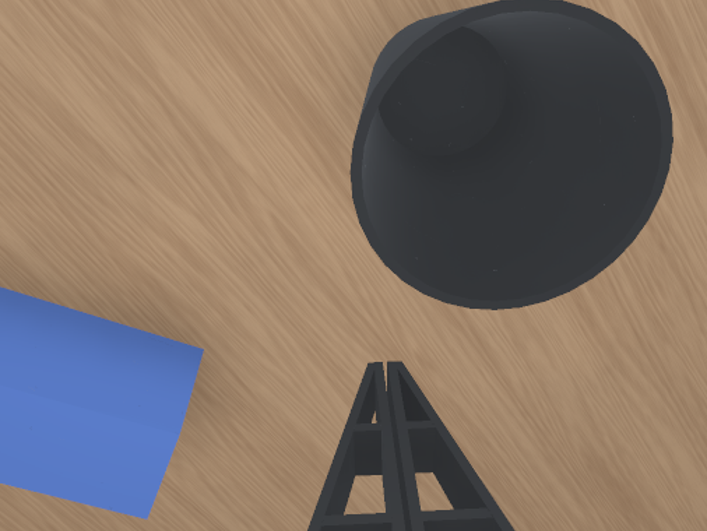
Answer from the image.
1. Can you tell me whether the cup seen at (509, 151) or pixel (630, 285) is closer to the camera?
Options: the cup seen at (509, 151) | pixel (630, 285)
the cup seen at (509, 151)
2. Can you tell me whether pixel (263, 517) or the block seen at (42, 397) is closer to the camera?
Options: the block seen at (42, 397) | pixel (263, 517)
the block seen at (42, 397)
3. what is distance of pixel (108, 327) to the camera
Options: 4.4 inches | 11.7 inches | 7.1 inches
11.7 inches
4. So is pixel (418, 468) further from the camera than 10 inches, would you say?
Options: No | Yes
No
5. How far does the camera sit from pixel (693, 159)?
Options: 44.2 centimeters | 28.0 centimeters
28.0 centimeters
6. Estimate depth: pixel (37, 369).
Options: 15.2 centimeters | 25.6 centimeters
25.6 centimeters
